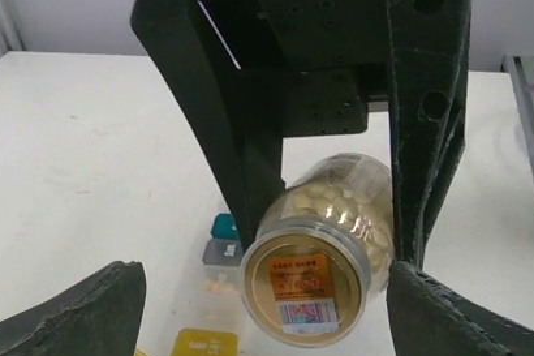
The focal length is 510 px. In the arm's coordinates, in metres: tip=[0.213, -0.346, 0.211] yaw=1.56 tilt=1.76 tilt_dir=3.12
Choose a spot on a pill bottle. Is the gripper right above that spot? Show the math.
Pill bottle: pixel (318, 260)
Where the gripper would land: (264, 289)
Offset right in the picture: about 0.017 m
Offset up in the picture: about 0.003 m
Picture right, in the arm's axes = (cos(yaw), sin(yaw)) = (cos(1.56), sin(1.56)) = (0.011, 1.000)
Picture up, in the arm's axes = (-sin(yaw), cos(yaw)) = (-1.000, 0.011)
Move = offset right * picture right + offset up * picture up = 0.017 * (0.011, 1.000) + 0.003 * (-1.000, 0.011) = (-0.003, 0.017) m
Target = tip + move = (0.213, -0.346) + (-0.003, 0.017) = (0.210, -0.329) m
Length of the move = sqrt((-0.003)^2 + 0.017^2) = 0.017 m
Lined up (within 0.02 m)? 0.017 < 0.02, so yes
